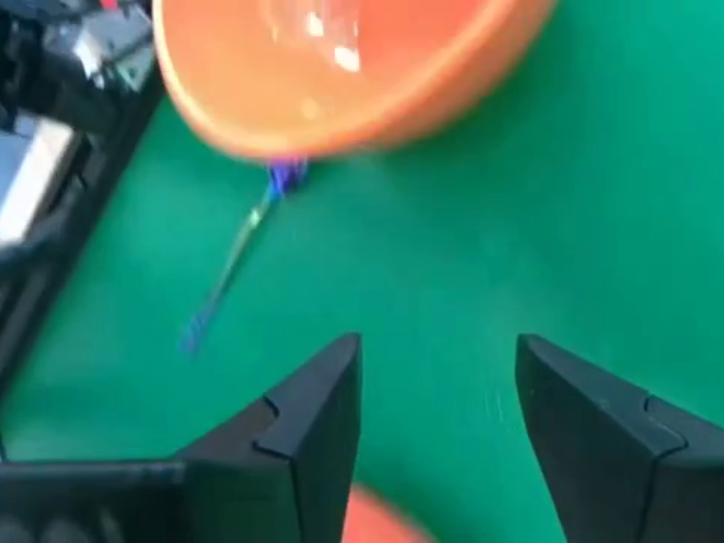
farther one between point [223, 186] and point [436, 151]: Point [223, 186]
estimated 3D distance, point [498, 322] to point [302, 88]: 15 cm
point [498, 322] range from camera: 23 cm
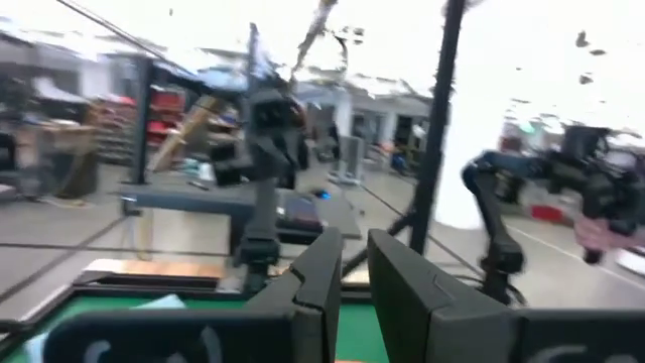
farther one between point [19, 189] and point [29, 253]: Point [19, 189]
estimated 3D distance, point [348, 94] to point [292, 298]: 400 cm
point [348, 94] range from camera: 390 cm
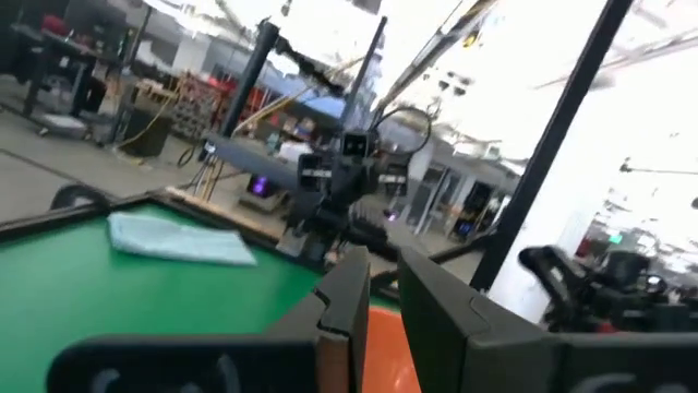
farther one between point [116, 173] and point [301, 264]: Point [116, 173]
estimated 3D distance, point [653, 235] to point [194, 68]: 506 cm
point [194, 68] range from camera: 392 cm
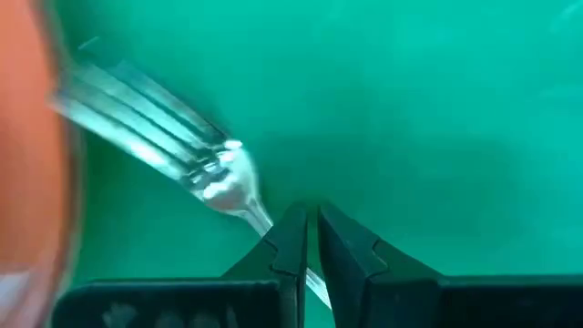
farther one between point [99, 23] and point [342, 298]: Point [99, 23]
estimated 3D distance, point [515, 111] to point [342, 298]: 8 cm
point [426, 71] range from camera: 10 cm
